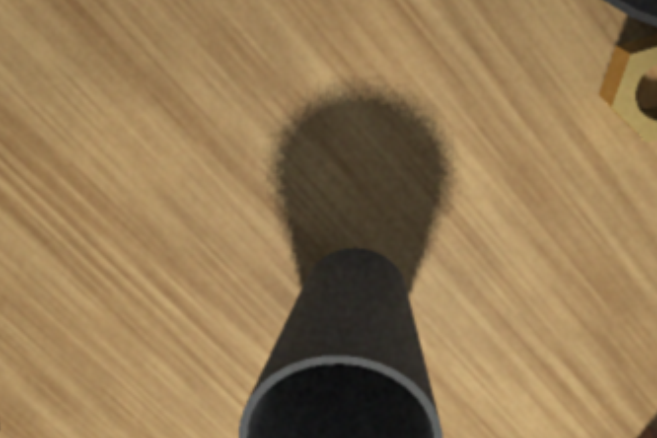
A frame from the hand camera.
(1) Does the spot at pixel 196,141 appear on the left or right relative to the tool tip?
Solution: Left.
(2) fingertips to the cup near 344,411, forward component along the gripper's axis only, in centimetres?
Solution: 16.9 cm.
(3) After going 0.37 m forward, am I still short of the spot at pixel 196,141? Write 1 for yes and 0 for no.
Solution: 0
